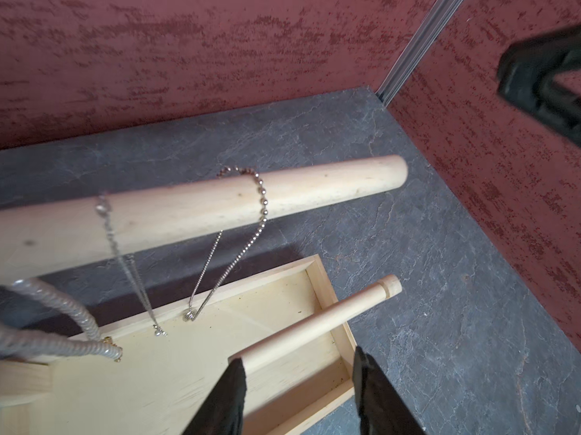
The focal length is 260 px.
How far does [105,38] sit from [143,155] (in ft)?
0.412

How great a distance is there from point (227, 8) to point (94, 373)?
0.398 meters

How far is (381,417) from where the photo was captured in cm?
6.8

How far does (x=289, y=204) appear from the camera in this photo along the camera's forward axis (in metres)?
0.105

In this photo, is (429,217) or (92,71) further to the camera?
(429,217)

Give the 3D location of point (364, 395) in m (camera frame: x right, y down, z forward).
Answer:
(0.024, 0.054, 0.084)

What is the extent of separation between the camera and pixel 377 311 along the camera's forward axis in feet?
1.236

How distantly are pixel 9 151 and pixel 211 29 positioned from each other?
0.880 ft

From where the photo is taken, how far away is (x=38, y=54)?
27.5 cm

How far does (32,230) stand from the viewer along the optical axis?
0.070 metres

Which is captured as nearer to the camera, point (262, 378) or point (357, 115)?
point (262, 378)

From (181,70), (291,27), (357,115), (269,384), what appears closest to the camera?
(269,384)

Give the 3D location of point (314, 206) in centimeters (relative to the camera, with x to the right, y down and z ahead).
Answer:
(1.1, -0.4, 11.4)

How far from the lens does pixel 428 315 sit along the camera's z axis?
402 mm

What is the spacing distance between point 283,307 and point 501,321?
403 mm

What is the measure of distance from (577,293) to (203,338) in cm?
69.9

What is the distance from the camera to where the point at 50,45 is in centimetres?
27.3

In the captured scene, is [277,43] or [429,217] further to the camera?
[429,217]

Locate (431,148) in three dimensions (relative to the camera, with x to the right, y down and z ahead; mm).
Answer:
(355, -163, 649)

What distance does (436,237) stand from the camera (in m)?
0.488

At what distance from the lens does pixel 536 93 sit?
10.0cm

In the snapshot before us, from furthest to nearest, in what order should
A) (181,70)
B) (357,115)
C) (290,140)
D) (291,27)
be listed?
(357,115), (290,140), (291,27), (181,70)
